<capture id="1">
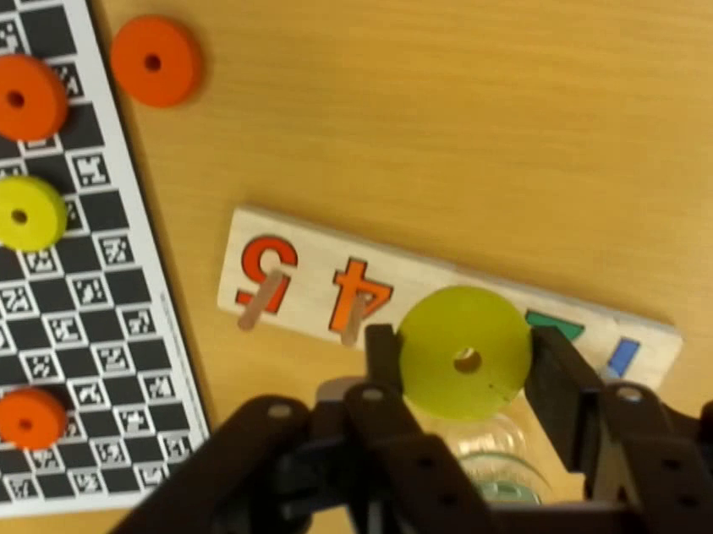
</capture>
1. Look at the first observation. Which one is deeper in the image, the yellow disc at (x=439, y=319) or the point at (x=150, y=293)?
point at (x=150, y=293)
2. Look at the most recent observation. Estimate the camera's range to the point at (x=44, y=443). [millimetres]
334
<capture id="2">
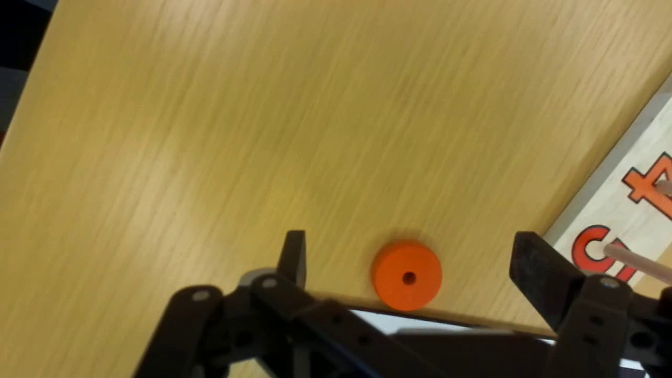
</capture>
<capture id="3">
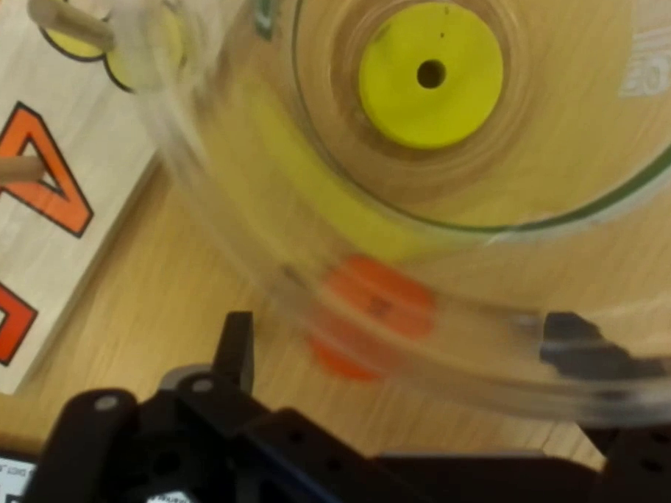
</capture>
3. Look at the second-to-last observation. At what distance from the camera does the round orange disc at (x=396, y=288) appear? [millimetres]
200
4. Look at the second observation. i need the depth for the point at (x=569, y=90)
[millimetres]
197
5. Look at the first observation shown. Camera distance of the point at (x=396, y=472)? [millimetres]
94
